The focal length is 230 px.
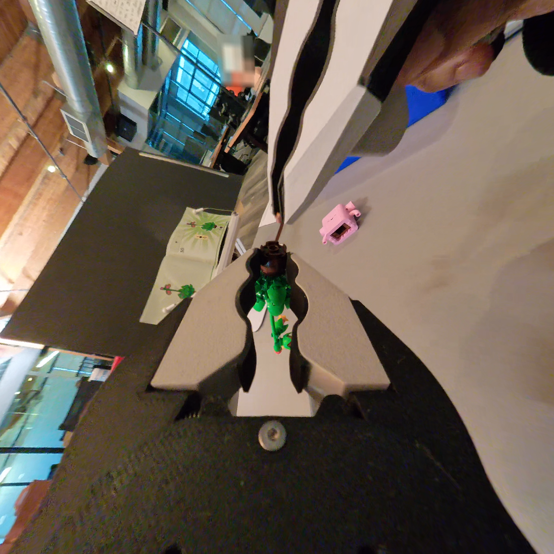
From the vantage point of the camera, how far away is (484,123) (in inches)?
10.72

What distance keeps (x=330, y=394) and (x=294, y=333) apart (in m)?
0.023

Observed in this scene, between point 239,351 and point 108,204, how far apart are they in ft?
1.826

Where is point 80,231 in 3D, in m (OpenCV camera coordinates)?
(-0.376, -0.087, 0.445)

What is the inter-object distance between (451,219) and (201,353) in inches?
11.97

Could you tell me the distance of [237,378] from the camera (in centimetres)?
6.9

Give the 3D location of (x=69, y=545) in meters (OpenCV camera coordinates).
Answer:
(-0.033, 0.042, 0.037)

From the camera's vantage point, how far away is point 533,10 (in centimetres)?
9.4

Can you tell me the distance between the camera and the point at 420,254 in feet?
0.908

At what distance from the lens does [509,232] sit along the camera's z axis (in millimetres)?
214

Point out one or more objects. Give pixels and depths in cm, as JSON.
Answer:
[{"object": "pink Lego block", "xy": [340, 224], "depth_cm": 37.4}, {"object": "thin brown rod", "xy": [279, 229], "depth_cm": 64.8}, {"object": "grey table", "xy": [449, 299], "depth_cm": 23.3}, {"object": "green leafy plant build", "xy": [271, 299], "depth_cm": 14.3}]

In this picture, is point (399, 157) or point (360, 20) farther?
point (399, 157)

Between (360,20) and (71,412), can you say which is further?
(71,412)

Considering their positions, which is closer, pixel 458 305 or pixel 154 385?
pixel 154 385

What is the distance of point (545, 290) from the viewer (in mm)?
181

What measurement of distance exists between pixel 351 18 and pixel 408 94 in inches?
13.17

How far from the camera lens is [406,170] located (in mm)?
345

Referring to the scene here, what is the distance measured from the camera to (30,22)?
126.02 inches
